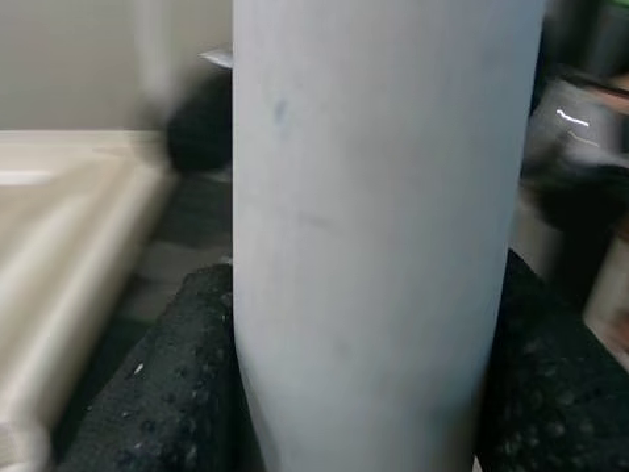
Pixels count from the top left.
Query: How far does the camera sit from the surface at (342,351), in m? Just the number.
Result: 0.061
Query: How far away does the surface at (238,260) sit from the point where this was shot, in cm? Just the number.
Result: 6.9
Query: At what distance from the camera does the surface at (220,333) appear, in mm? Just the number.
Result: 68
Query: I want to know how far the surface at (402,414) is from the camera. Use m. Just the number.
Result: 0.064
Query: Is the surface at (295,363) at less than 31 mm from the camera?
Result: No
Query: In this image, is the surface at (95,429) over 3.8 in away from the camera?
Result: No
